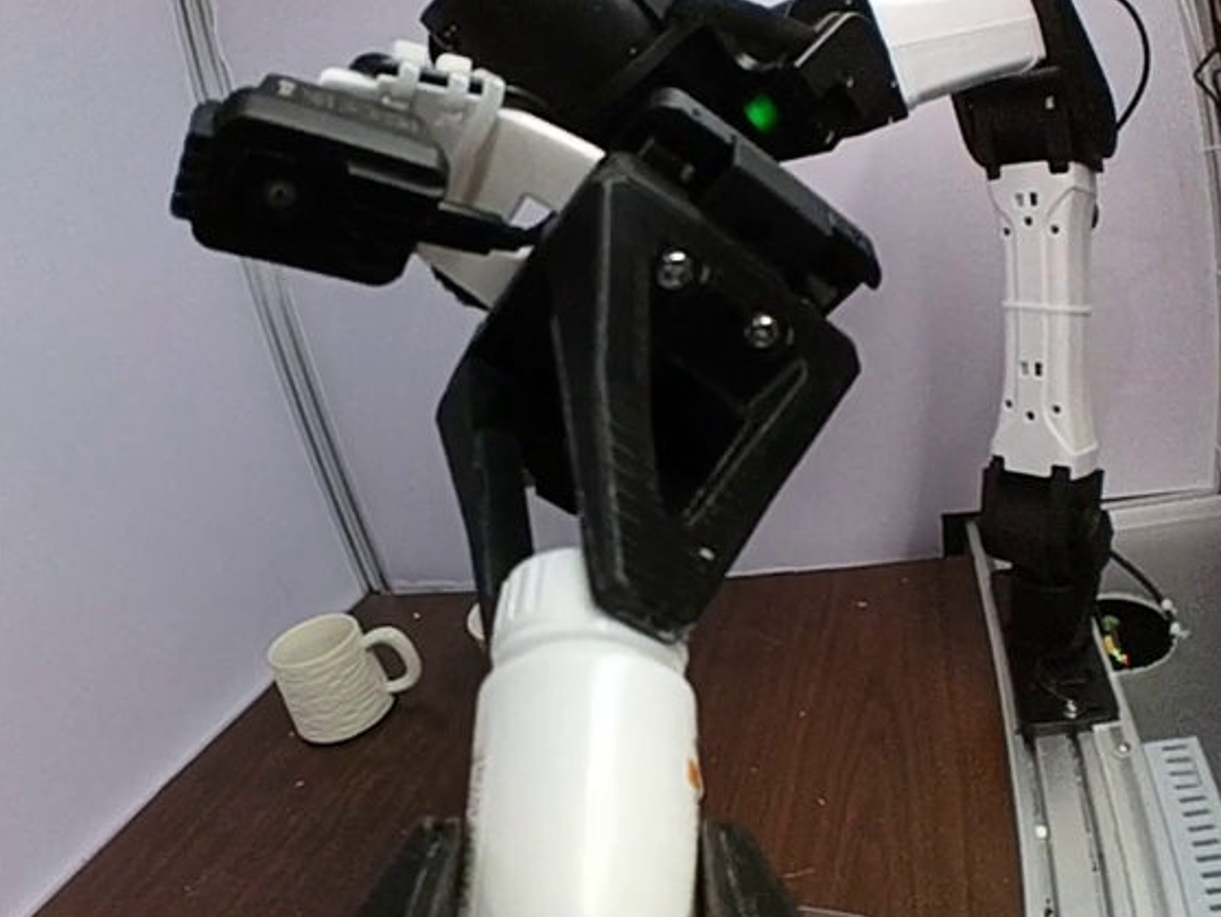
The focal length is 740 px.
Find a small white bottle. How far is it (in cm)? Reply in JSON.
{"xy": [585, 762], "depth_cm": 8.6}
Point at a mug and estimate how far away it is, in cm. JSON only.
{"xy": [338, 690], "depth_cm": 60.2}
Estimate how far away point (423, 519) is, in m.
0.918
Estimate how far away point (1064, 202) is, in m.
0.340
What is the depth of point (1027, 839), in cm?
32.3
